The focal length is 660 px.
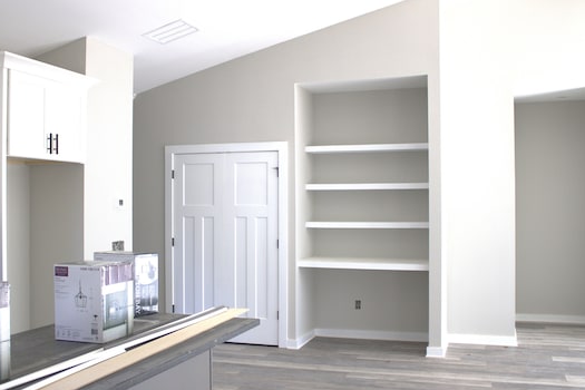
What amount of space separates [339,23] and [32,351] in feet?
15.8

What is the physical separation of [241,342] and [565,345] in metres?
3.18

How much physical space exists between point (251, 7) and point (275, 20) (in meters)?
0.51

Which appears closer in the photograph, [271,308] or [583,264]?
[271,308]

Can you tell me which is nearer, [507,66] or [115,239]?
[115,239]

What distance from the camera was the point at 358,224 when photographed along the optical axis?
643cm

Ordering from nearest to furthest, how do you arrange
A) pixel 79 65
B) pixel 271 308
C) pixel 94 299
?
1. pixel 94 299
2. pixel 79 65
3. pixel 271 308

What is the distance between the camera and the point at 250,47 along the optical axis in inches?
252

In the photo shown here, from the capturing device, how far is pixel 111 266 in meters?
2.44

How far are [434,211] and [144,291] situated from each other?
3717 millimetres

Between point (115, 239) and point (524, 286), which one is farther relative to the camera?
point (524, 286)

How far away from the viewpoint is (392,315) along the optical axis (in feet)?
22.6

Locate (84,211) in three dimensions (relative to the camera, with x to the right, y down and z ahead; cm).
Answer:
(-158, 12, 499)

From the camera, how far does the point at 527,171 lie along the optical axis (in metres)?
7.96

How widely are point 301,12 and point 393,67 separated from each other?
1039 mm

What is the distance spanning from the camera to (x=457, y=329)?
22.1ft

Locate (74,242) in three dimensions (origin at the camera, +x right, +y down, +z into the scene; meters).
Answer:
(-1.66, 0.36, 5.00)

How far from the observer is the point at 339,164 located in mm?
6994

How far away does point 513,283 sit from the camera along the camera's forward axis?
21.7ft

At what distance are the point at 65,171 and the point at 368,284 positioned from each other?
3360 mm

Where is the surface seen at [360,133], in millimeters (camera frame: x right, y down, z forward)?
(707, -644, 6940)

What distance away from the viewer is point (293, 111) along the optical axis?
6.44 metres

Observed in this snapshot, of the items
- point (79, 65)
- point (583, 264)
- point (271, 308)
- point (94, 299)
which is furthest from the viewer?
point (583, 264)
